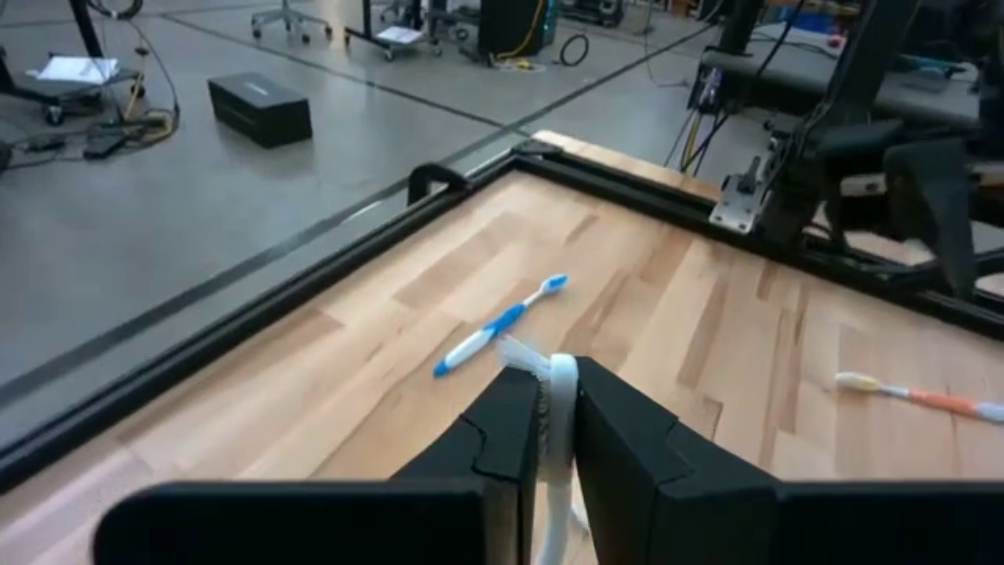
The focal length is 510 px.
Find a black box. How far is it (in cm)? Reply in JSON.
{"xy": [256, 104], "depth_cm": 244.4}
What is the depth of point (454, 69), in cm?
391.2
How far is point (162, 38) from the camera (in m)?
3.688
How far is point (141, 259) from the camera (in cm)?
176.8
